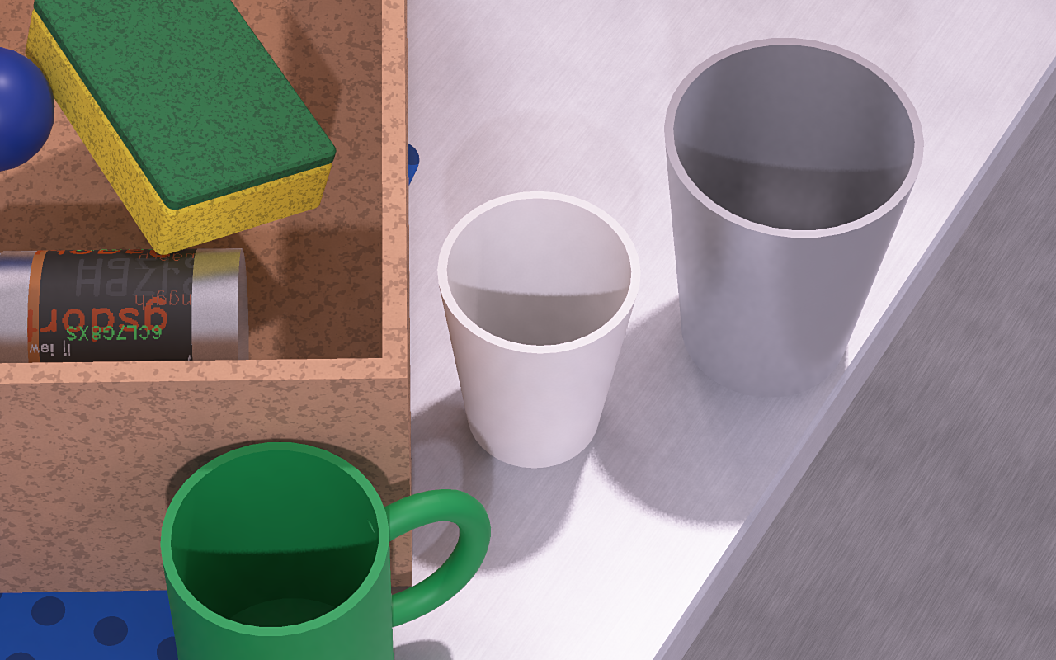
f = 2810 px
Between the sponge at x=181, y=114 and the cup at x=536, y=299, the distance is 0.135m.
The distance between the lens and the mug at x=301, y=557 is 0.896m.
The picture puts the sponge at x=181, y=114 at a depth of 0.935m.
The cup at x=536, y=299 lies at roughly 0.954m from the camera.
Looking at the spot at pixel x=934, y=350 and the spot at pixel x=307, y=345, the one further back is the spot at pixel x=934, y=350.
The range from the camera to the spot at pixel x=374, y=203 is 1.015m.
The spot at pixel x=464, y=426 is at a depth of 0.963m.
